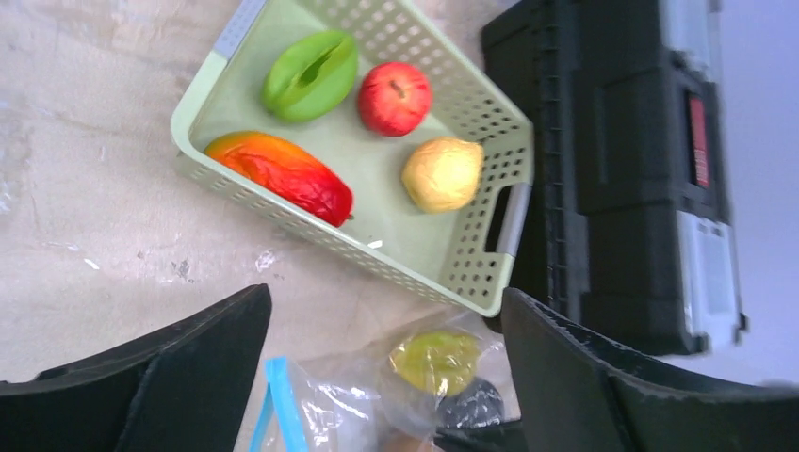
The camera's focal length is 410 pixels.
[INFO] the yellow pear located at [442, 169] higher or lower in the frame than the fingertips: higher
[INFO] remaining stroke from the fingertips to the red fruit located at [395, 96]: 24 centimetres
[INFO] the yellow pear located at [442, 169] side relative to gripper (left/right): right
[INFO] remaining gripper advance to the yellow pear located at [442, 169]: 21 centimetres
